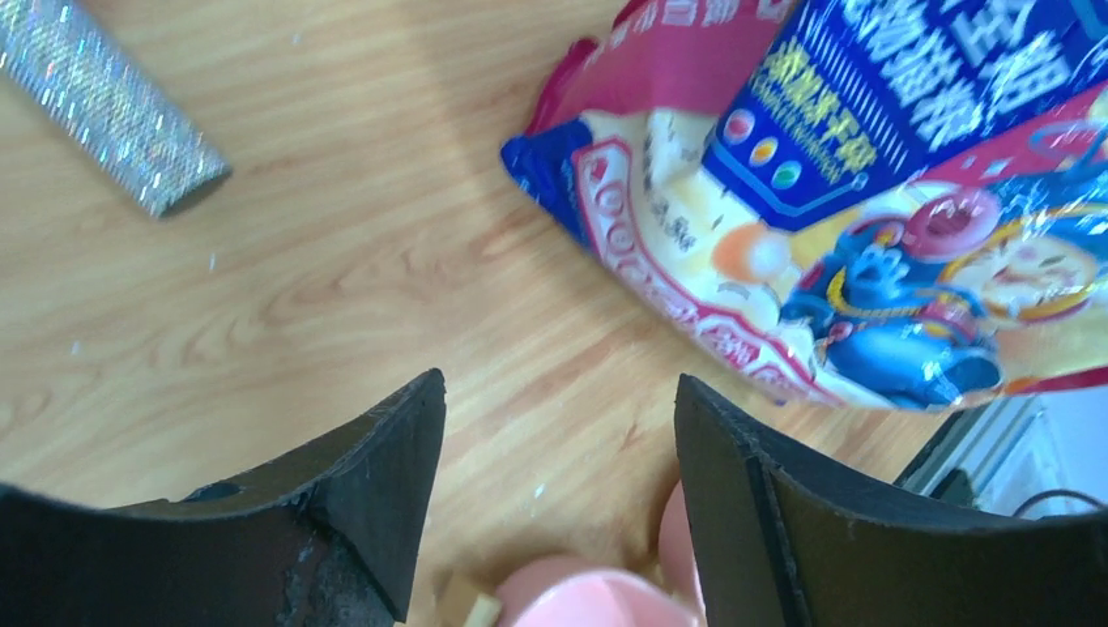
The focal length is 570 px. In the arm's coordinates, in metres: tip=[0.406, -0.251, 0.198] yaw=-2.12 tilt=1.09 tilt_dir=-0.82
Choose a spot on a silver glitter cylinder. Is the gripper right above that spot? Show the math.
Silver glitter cylinder: pixel (63, 59)
Where the gripper would land: (401, 386)
Error right in the image: about -0.147 m
Error up in the image: about 0.123 m
Image right, in the arm's axes = (cos(yaw), sin(yaw)) = (cos(-2.12), sin(-2.12)) = (-0.522, -0.853)
Image up, in the arm's axes = (-sin(yaw), cos(yaw)) = (0.853, -0.522)
Move = error right * image right + error up * image up = -0.147 * (-0.522, -0.853) + 0.123 * (0.853, -0.522) = (0.182, 0.061) m
Goal = tip + move = (0.406, -0.251) + (0.182, 0.061) = (0.588, -0.190) m
Distance to move = sqrt(0.182^2 + 0.061^2) = 0.192 m
Lined up (within 0.02 m)? 0.192 >= 0.02, so no
